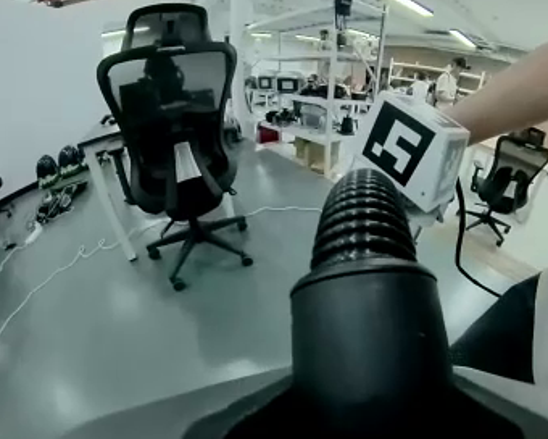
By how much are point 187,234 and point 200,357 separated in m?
0.742

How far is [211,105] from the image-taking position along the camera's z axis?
1073 mm

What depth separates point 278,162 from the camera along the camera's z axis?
3056 mm

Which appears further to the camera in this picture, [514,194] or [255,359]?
[514,194]

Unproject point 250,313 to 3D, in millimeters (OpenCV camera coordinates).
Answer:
(-128, 443, 1160)

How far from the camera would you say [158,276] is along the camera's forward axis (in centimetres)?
146.1

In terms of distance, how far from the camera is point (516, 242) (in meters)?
1.641

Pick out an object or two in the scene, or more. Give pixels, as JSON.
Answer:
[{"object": "smooth cuff", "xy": [366, 372]}]

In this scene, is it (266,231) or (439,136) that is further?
(266,231)

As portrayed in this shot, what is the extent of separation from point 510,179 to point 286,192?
2.069 metres

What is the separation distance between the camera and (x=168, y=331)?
113.0cm

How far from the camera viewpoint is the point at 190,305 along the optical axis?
1.248 meters

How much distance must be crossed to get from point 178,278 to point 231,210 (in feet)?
2.134

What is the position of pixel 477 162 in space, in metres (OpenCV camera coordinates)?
(1.919, -0.643, 1.809)

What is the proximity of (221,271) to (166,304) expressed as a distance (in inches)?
13.37

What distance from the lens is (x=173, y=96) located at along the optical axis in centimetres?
97.5

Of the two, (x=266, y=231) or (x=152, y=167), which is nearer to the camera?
(x=152, y=167)

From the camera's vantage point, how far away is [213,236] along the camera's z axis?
1513mm
